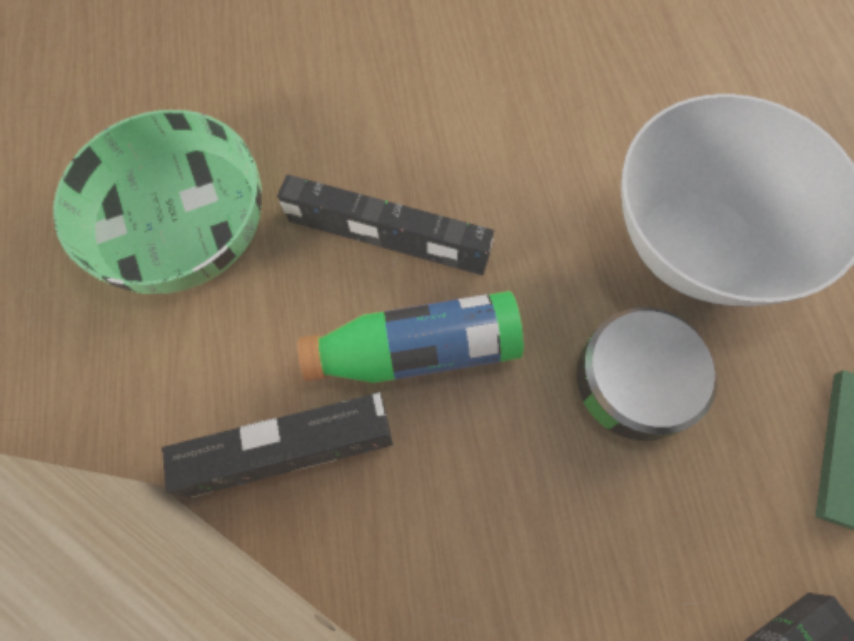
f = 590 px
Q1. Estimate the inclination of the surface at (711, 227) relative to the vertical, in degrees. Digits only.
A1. 90

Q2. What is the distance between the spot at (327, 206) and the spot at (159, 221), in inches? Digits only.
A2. 5.6

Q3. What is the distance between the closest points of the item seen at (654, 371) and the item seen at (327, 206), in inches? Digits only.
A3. 3.5

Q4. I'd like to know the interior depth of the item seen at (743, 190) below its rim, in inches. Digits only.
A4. 2.8

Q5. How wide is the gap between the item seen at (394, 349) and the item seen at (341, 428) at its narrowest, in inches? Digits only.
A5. 0.5

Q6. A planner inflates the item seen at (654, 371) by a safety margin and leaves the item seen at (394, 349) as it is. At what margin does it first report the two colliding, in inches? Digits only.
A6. 1.6

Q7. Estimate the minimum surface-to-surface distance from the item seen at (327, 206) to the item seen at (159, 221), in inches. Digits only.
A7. 0.6

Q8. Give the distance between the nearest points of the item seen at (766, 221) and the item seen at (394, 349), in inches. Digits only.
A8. 3.4

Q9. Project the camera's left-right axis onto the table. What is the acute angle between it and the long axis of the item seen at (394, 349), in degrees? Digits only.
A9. 10

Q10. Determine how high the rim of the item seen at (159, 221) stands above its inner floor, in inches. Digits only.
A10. 1.3

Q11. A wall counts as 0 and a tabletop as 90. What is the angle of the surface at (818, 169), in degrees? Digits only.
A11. 20

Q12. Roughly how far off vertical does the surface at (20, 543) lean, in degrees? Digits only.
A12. 90

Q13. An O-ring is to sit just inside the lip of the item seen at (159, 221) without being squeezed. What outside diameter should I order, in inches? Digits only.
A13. 5.6

